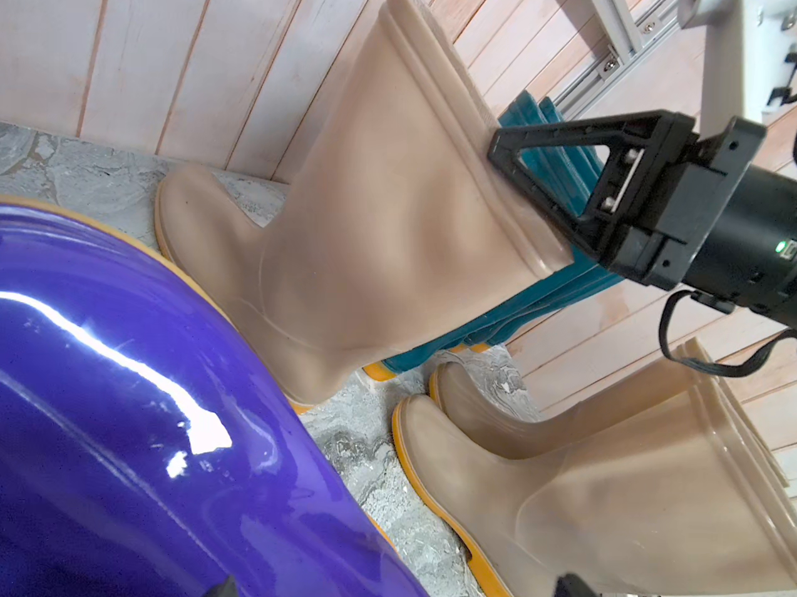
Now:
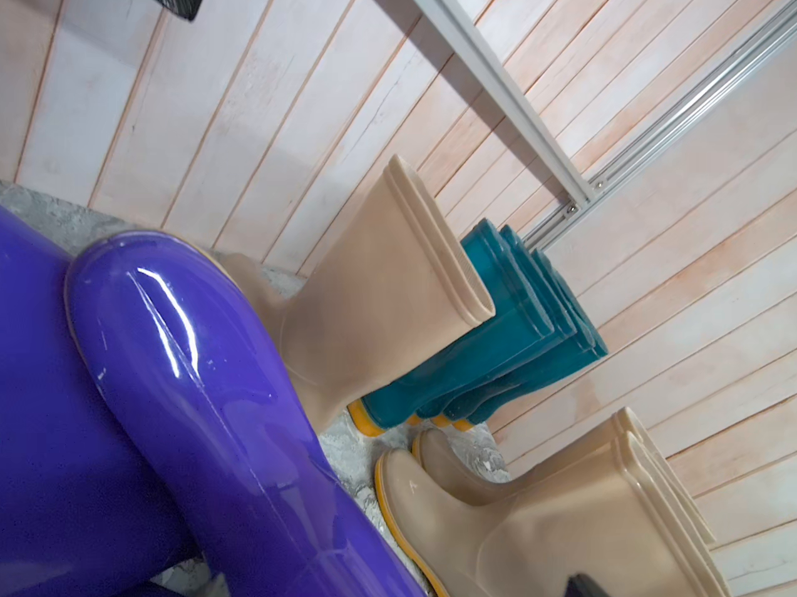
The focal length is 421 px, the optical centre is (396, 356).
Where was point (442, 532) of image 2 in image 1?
[474, 491]
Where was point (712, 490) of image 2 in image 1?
[750, 400]
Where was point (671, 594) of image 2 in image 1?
[753, 565]
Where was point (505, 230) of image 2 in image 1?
[546, 104]
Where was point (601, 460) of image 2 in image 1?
[679, 416]
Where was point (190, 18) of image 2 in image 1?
out of view
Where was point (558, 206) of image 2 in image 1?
[592, 61]
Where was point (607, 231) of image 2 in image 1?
[653, 95]
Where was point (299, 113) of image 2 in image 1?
out of view
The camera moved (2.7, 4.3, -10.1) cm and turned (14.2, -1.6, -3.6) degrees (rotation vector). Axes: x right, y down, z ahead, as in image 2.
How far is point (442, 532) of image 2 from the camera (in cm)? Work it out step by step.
In image 1: (474, 491)
Lens distortion: small, but non-square pixels can throw off triangulation
Depth: about 47.2 cm
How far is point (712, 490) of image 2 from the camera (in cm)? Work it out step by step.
In image 1: (750, 400)
Lens distortion: small, but non-square pixels can throw off triangulation
Depth: about 66.4 cm
